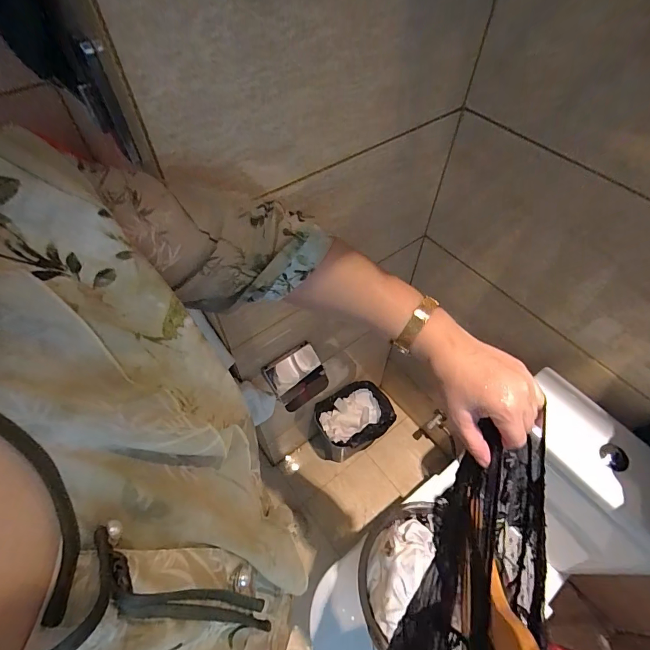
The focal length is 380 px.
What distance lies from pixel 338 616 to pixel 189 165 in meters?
0.898

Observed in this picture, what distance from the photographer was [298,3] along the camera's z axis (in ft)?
1.147

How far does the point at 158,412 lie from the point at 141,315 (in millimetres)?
63

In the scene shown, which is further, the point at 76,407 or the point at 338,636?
the point at 338,636

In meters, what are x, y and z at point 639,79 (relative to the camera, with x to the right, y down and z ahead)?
(0.409, -0.319, 0.489)

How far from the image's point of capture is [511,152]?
67.2 centimetres

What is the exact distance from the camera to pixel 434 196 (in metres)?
0.819

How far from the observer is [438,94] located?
597 mm

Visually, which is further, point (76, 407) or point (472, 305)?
point (472, 305)

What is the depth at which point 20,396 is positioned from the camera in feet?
0.548

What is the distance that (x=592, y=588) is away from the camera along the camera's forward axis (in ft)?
3.783

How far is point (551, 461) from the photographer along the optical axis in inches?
26.34

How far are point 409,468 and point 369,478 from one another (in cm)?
15.3

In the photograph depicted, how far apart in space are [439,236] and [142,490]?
0.836m

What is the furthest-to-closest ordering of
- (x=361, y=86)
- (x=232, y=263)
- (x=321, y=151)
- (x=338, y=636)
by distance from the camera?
(x=338, y=636), (x=321, y=151), (x=361, y=86), (x=232, y=263)

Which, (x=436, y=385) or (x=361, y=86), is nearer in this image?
(x=361, y=86)

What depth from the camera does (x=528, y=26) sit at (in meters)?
0.527

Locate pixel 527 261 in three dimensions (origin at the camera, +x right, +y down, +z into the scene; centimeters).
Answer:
(41.1, -12.8, 76.1)

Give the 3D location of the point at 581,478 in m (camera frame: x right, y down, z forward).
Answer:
(0.442, 0.265, 0.646)

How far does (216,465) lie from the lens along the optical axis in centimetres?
24.5

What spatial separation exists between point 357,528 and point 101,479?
1295mm

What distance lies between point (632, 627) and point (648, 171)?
1264 millimetres

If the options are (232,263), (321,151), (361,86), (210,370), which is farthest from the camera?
(321,151)
